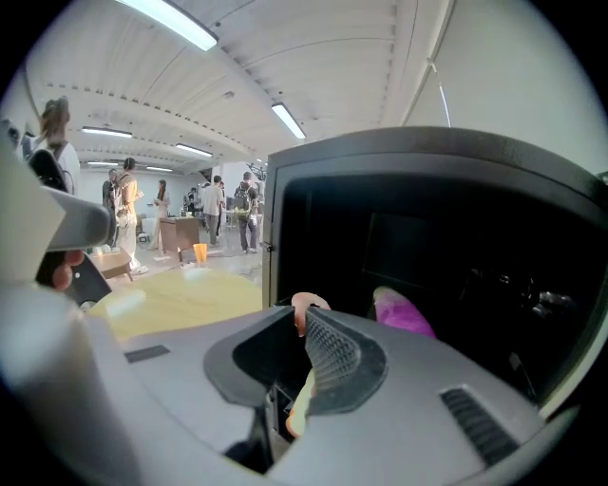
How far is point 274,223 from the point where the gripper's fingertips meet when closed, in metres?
0.093

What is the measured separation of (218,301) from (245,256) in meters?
2.469

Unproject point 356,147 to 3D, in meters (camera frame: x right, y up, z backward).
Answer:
(0.041, 0.069, -0.095)

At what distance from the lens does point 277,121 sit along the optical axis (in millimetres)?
2522

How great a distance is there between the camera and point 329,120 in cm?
237.0

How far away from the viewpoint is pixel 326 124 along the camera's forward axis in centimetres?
254.6

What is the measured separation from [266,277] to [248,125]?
148.77 inches

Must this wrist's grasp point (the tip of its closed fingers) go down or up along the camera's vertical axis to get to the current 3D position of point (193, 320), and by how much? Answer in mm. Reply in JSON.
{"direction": "down", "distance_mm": 160}

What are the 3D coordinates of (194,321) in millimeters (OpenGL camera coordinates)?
(-276, -214, -285)

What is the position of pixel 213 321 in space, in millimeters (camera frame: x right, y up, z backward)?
(-227, -214, -302)

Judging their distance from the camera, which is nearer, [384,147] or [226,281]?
[384,147]

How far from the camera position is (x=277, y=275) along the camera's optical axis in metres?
0.169

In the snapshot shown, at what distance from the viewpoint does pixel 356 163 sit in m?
0.098

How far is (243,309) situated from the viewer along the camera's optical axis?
1.192ft

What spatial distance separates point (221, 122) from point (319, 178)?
3.823 m

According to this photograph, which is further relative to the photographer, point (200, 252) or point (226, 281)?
point (200, 252)

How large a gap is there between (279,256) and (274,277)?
30 millimetres

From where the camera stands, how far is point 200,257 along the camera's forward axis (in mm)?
2201

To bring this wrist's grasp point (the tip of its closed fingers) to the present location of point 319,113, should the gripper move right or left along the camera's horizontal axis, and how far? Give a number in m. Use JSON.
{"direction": "right", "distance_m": 0.333}

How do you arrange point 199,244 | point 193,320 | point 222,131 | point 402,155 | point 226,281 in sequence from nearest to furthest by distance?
point 402,155
point 193,320
point 226,281
point 199,244
point 222,131

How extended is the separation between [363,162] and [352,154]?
11 mm

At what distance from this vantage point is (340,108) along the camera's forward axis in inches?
77.49

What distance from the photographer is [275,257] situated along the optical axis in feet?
0.551

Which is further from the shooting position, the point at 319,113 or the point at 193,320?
the point at 319,113

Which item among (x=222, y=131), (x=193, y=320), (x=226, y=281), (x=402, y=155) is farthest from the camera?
(x=222, y=131)

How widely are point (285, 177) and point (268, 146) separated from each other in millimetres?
4682

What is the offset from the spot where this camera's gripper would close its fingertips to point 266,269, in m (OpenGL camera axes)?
(-0.040, 0.012, -0.075)
